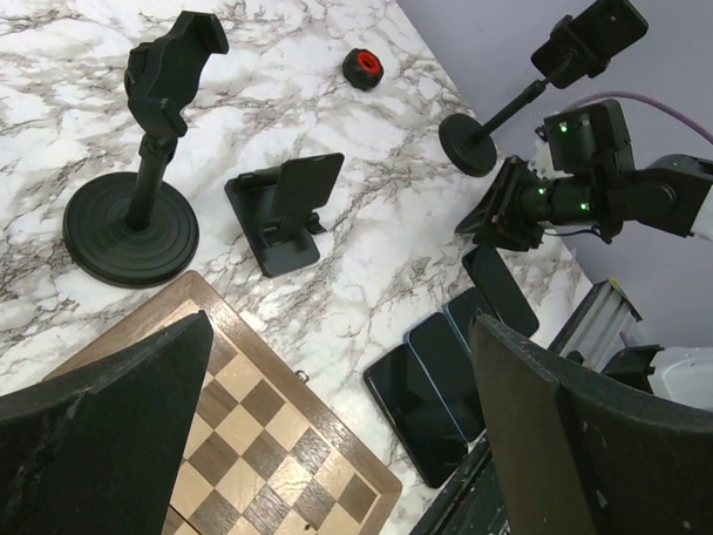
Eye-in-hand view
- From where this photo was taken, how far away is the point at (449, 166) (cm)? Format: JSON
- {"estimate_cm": 70.4}
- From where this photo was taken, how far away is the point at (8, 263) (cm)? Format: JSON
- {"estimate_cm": 36.3}
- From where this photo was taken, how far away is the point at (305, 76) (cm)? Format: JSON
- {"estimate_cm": 61.5}
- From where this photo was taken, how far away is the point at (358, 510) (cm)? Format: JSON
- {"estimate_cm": 40.8}
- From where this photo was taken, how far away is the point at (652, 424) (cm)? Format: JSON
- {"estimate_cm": 6.1}
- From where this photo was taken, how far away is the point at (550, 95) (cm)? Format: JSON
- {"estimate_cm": 74.4}
